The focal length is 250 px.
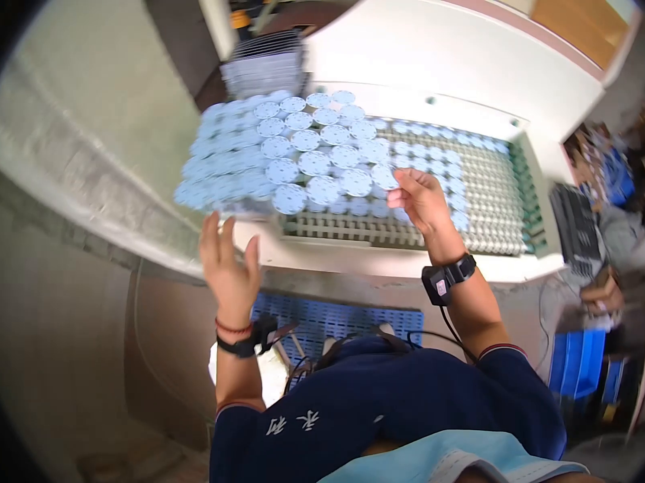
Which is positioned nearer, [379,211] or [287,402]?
[287,402]

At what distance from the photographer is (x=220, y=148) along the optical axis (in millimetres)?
403

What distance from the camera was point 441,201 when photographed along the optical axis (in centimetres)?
33.8

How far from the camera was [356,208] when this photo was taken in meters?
0.578

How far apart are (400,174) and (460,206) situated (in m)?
0.320

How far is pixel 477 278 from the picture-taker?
0.337 meters

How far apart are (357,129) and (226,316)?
369 millimetres

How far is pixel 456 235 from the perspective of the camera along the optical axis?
340 millimetres

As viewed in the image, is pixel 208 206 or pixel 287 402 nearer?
pixel 287 402

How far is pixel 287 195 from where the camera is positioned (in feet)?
1.135

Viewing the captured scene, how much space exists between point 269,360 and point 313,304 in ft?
2.378

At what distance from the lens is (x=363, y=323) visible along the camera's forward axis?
4.513ft

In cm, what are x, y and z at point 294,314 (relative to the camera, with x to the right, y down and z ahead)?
(-17.4, 43.7, 144.3)

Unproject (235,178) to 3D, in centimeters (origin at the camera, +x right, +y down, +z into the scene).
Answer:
(-14.3, -10.2, 37.8)

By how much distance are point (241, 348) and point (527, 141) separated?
3.029ft

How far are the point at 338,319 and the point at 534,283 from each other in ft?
4.889

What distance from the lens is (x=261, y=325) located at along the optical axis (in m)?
0.390

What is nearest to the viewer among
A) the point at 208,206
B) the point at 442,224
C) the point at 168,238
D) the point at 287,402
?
the point at 287,402

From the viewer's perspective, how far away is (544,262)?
0.514 metres

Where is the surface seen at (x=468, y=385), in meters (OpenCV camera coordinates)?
(0.151, 0.154, 0.196)

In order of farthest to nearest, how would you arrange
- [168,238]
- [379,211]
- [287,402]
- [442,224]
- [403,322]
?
[403,322] → [168,238] → [379,211] → [442,224] → [287,402]

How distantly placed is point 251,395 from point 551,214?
32.45 inches

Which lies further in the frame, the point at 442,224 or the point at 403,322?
the point at 403,322
